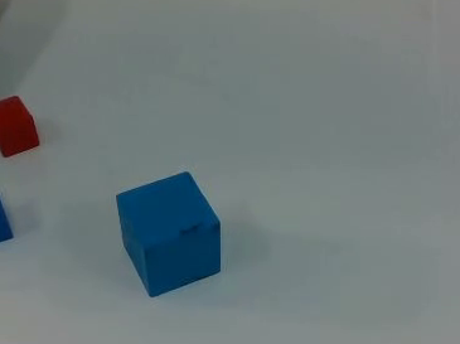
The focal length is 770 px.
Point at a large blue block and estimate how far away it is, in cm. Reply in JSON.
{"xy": [168, 235], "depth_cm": 45.2}
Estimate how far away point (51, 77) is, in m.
0.633
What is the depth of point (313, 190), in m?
0.542
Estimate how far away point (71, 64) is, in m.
0.644
